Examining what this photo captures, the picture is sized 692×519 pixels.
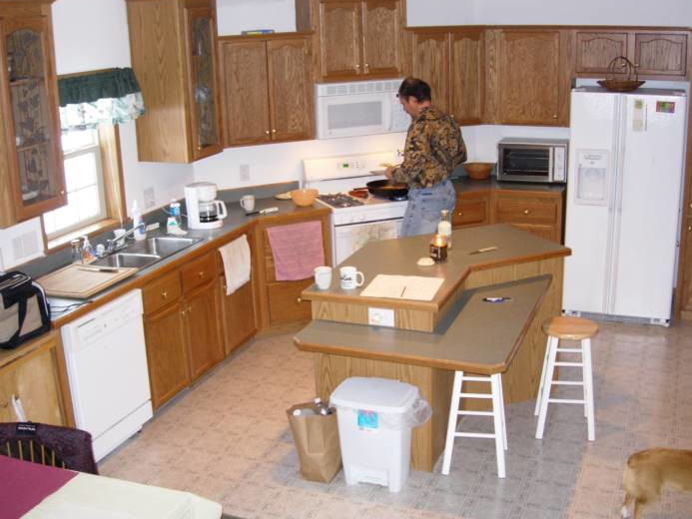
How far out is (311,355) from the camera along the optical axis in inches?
240

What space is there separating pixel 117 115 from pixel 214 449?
212 centimetres

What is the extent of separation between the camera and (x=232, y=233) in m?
5.92

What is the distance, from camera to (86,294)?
458cm

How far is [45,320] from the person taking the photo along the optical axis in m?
4.25

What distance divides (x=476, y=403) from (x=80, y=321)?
2280 mm

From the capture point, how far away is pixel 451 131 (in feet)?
19.6

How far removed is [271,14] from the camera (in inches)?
258

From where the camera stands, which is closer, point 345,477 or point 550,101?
point 345,477

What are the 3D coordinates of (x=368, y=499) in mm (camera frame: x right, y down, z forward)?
(113, 1181, 4351)

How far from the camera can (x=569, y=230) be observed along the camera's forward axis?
262 inches

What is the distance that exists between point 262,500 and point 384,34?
12.1ft

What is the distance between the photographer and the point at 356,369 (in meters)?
4.59

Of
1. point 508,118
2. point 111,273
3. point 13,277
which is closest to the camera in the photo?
point 13,277

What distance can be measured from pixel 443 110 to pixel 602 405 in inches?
109

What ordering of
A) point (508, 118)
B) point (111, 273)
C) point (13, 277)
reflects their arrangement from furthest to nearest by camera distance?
1. point (508, 118)
2. point (111, 273)
3. point (13, 277)

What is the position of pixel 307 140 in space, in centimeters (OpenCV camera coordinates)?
(-30, -91, 674)

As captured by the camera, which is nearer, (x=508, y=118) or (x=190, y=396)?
(x=190, y=396)

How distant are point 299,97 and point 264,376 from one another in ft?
6.86

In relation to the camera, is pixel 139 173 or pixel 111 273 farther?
pixel 139 173

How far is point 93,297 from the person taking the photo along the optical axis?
461 centimetres

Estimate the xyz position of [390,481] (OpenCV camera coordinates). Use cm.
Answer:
(22, 110, 437)

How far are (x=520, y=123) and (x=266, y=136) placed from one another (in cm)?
204
